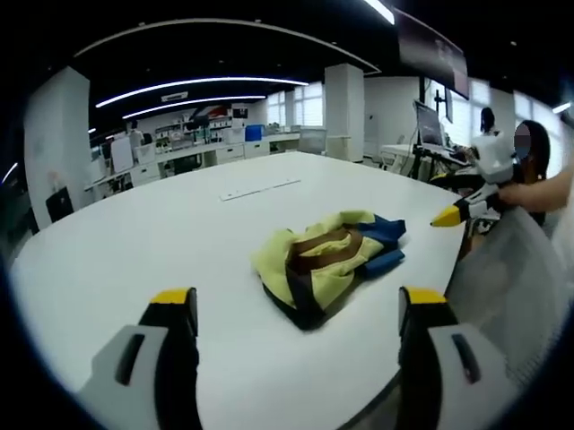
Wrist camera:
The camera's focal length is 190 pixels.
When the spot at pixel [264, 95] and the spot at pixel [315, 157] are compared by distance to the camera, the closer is the spot at pixel [315, 157].
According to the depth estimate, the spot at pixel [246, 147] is 248.6 centimeters from the camera.
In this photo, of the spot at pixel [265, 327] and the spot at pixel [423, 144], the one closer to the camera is the spot at pixel [265, 327].
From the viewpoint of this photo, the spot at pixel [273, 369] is 14.8 centimeters away.
